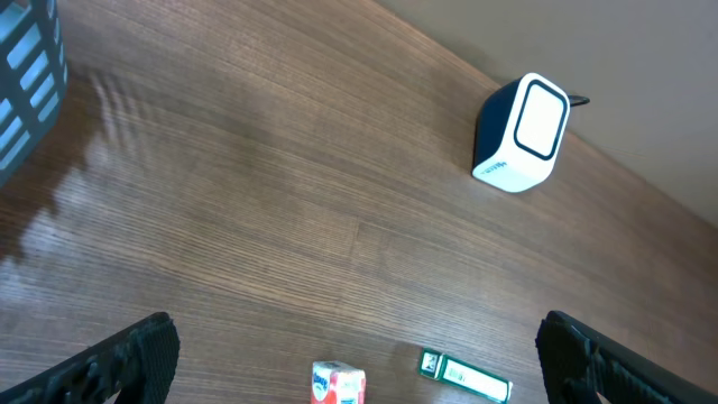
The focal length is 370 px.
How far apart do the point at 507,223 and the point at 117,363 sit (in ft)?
1.55

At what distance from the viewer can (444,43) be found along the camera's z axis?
1.624 feet

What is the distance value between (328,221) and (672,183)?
0.70 meters

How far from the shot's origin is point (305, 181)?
1.170 feet

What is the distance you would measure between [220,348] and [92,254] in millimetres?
118

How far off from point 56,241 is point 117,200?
47 millimetres

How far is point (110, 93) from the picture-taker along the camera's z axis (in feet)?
0.96

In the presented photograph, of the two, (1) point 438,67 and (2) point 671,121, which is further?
(2) point 671,121

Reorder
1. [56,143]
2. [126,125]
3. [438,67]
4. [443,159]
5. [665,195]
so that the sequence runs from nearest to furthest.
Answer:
[56,143] → [126,125] → [443,159] → [438,67] → [665,195]

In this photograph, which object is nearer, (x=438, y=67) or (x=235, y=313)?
(x=235, y=313)

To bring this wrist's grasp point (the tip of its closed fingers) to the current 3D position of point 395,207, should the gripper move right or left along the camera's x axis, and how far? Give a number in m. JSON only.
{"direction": "right", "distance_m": 0.040}

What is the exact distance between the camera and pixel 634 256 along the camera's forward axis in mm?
605

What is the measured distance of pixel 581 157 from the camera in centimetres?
59.6

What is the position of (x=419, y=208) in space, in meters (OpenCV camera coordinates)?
(0.067, 0.005, 0.414)

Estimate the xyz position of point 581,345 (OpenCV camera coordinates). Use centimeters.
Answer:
(4.8, 3.0, 7.7)

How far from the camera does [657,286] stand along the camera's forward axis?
0.62m

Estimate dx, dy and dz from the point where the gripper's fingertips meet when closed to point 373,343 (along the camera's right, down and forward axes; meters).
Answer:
(0.014, 0.102, 0.256)

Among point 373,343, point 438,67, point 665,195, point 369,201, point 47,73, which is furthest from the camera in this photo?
point 665,195

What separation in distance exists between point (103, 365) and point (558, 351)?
0.10m

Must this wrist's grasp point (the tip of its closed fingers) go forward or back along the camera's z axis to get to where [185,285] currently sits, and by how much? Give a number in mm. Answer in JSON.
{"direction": "forward", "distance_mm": 193}

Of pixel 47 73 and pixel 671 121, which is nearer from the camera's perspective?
pixel 47 73

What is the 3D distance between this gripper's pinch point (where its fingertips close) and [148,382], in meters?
0.05

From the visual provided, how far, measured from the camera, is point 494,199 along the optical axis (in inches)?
18.71

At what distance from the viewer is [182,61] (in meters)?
0.33

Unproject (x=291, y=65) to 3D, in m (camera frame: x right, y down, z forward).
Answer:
(-0.071, -0.143, 0.378)

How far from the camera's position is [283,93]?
36.7 centimetres

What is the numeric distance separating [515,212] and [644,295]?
31.2 cm
